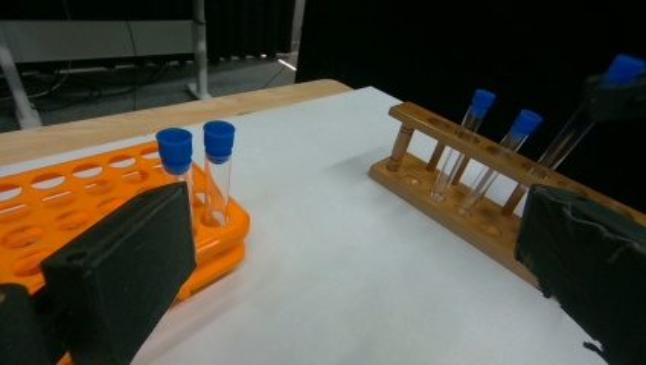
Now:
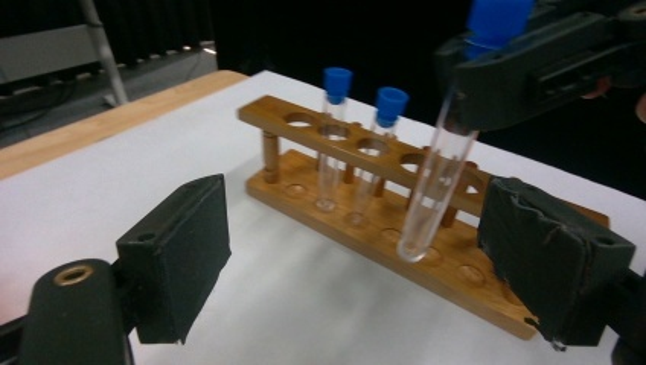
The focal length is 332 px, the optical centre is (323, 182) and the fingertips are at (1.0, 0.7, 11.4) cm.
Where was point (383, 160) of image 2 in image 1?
[509, 163]
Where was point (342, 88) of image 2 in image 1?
[485, 105]
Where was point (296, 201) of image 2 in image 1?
[412, 188]
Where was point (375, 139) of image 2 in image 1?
[499, 148]
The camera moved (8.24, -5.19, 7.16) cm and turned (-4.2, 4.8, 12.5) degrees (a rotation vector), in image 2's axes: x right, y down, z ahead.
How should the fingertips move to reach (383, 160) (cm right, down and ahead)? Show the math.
Same point in image 1: (509, 163)
Lens distortion: small
Corrected for the turn = (509, 163) rotated by (4.2, -4.8, -12.5) degrees = (465, 104)
Parallax in x = 465 − 383 = 82 px
Pixels from centre = 465 − 323 = 142 px
Depth = (focal length × move right − pixels from centre × move ahead) / parallax = (332 × 8.24 − 142 × 7.16) / 82 = (2735.68 − 1016.72) / 82 = 1718.96 / 82 = 21.0 cm
Right of the camera = (x − centre x) × depth / focal length = (383 − 323) × 21.0 / 332 = 3.8 cm
Down from the camera = (y − centre y) × depth / focal length = (160 − 182) × 21.0 / 332 = -1.4 cm
Offset = (right, down, depth) − fingertips = (3.8, -1.4, 21.0) − (1.0, 0.7, 11.4) = (2.8, -2.1, 9.6) cm
If I closed now, would that point be between the fingertips? no
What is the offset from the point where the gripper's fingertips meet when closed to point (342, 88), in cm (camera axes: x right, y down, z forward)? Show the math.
Same point in image 1: (485, 105)
Lens distortion: small
Corrected for the turn = (485, 105) rotated by (4.2, -4.8, -12.5) degrees = (433, 52)
Parallax in x = 433 − 342 = 91 px
Pixels from centre = 433 − 323 = 110 px
Depth = (focal length × move right − pixels from centre × move ahead) / parallax = (332 × 8.24 − 110 × 7.16) / 91 = (2735.68 − 787.6) / 91 = 1948.08 / 91 = 21.4 cm
Right of the camera = (x − centre x) × depth / focal length = (342 − 323) × 21.4 / 332 = 1.2 cm
Down from the camera = (y − centre y) × depth / focal length = (88 − 182) × 21.4 / 332 = -6.1 cm
Offset = (right, down, depth) − fingertips = (1.2, -6.1, 21.4) − (1.0, 0.7, 11.4) = (0.2, -6.8, 10.0) cm
If I closed now, would that point be between the fingertips? no
